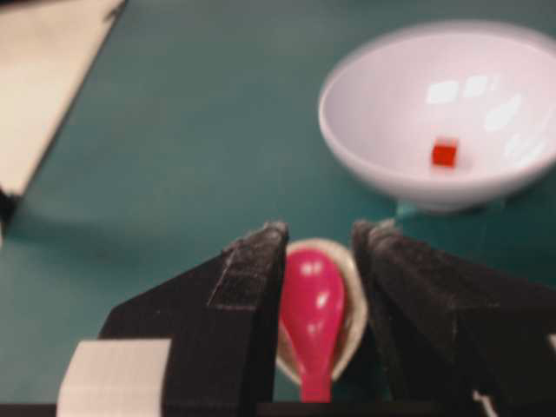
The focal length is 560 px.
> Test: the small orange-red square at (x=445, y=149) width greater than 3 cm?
no
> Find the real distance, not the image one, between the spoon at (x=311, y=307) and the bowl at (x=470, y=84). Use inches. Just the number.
7.9
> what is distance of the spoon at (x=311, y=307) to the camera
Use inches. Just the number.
11.6
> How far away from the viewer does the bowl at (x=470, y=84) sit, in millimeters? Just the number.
384
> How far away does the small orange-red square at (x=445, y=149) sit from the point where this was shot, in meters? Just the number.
0.350
